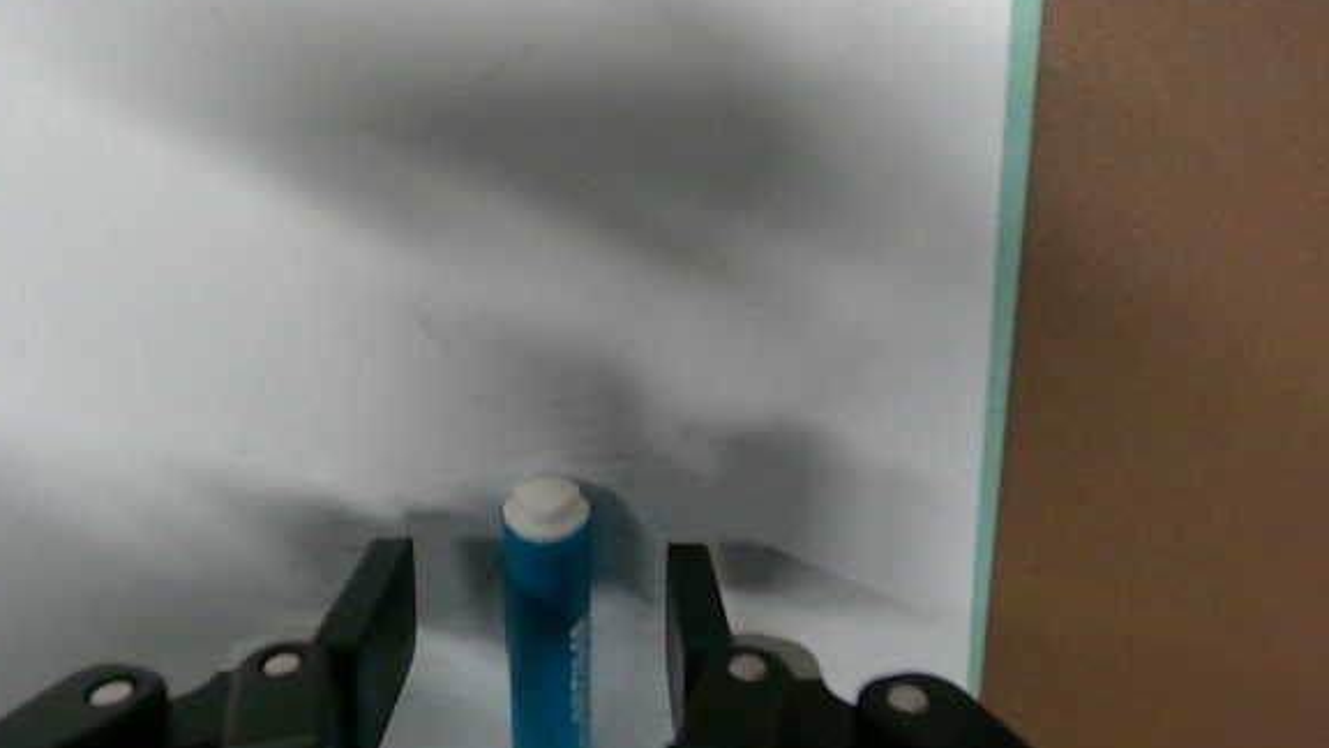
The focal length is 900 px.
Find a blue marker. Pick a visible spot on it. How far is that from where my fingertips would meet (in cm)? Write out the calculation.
Where the fingertips would meet: pixel (544, 594), depth ≈ 16.4 cm
Blue marker: pixel (545, 649), depth ≈ 16.0 cm
Ahead = object depth - fingertip depth = 16.0 - 16.4 = -0.4 cm
Right of the fingertips ≈ 0.0 cm
Down from the fingertips ≈ 0.9 cm
Straight-line distance = sqrt(ahead^2 + right^2 + down^2) = sqrt((-0.4)^2 + 0.0^2 + 0.9^2) = 1.0 cm
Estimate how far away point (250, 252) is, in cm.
15.5
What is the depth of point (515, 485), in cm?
16.6
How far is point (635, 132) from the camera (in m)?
0.146
